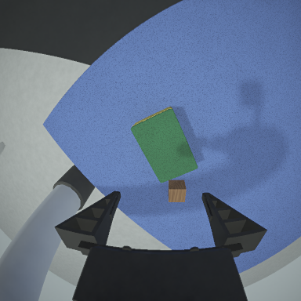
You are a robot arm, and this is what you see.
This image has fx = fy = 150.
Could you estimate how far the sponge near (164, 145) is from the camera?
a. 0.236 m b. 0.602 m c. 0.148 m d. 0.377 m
a
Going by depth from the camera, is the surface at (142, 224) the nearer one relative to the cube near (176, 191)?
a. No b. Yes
a
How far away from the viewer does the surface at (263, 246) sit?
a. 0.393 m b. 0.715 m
a
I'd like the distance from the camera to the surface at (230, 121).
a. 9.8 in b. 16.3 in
a
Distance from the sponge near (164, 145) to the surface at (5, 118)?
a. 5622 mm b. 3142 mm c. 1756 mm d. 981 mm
c
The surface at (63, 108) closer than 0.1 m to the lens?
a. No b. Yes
a
